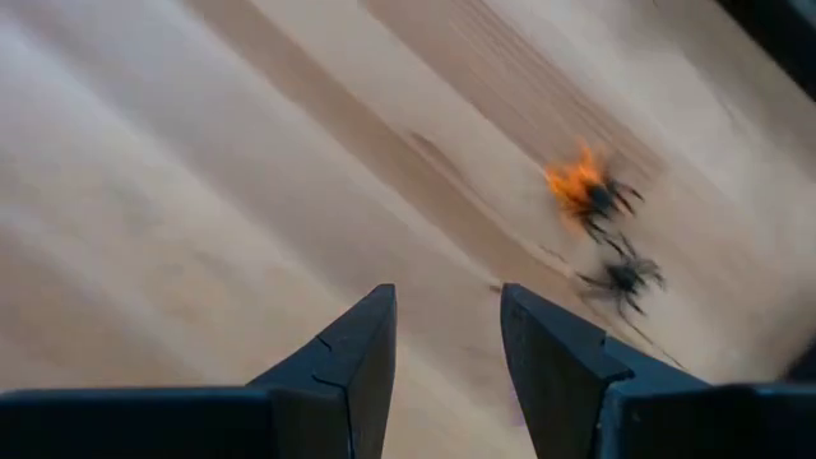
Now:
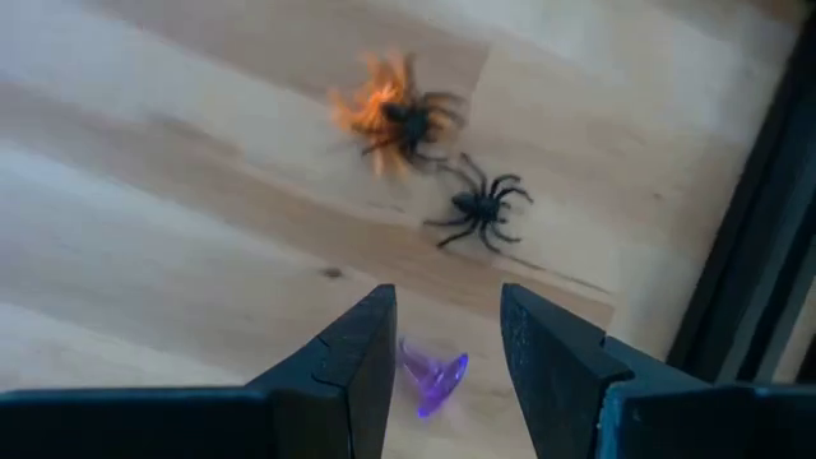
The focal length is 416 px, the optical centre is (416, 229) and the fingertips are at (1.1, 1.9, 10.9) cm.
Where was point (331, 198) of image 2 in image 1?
[516, 231]
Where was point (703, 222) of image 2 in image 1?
[784, 345]
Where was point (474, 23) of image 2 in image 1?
[667, 145]
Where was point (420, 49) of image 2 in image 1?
[622, 151]
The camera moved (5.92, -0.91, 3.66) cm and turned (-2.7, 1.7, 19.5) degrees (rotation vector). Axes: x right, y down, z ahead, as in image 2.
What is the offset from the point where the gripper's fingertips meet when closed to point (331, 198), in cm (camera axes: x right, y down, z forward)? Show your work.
In image 1: (516, 231)
Lens distortion: small
Without the rotation = (516, 231) rotated by (2.7, -1.7, -19.5) degrees = (495, 180)
Disparity in x = 495 − 331 = 164 px
Pixels from centre = 495 − 416 = 79 px
Depth = (focal length × move right − pixels from centre × move ahead) / disparity = (416 × 5.92 − 79 × 3.66) / 164 = (2462.72 − 289.14) / 164 = 2173.58 / 164 = 13.3 cm
Right of the camera = (x − centre x) × depth / focal length = (331 − 416) × 13.3 / 416 = -2.7 cm
Down from the camera = (y − centre y) × depth / focal length = (198 − 229) × 13.3 / 416 = -1.0 cm
Offset = (right, down, depth) − fingertips = (-2.7, -1.0, 13.3) − (1.1, 1.9, 10.9) = (-3.8, -2.9, 2.4) cm
Between the fingers? no
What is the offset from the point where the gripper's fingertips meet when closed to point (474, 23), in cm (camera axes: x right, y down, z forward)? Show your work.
In image 1: (667, 145)
Lens distortion: small
Without the rotation = (667, 145) rotated by (2.7, -1.7, -19.5) degrees = (609, 49)
Disparity in x = 609 − 474 = 135 px
Pixels from centre = 609 − 416 = 193 px
Depth = (focal length × move right − pixels from centre × move ahead) / disparity = (416 × 5.92 − 193 × 3.66) / 135 = (2462.72 − 706.38) / 135 = 1756.34 / 135 = 13.0 cm
Right of the camera = (x − centre x) × depth / focal length = (474 − 416) × 13.0 / 416 = 1.8 cm
Down from the camera = (y − centre y) × depth / focal length = (23 − 229) × 13.0 / 416 = -6.4 cm
Offset = (right, down, depth) − fingertips = (1.8, -6.4, 13.0) − (1.1, 1.9, 10.9) = (0.7, -8.3, 2.1) cm
Between the fingers? no
